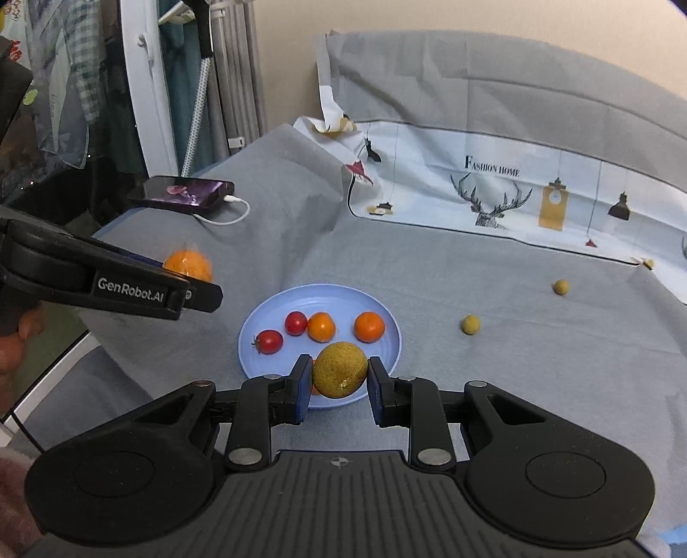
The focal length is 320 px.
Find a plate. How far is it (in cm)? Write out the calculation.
Position in the image: (275, 311)
Opposite edges: (240, 331), (398, 328)
Size in pixels = √((398 − 240)² + (331 − 328)²) = 158 px
True size ≈ 20.5 cm
Depth = focal length × true size / size in pixels = 320 × 20.5 / 158 = 41.5 cm
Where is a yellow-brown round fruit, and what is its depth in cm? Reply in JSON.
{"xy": [340, 369], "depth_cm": 12.9}
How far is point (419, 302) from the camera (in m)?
0.480
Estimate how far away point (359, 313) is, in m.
0.447
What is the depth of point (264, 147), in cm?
50.9
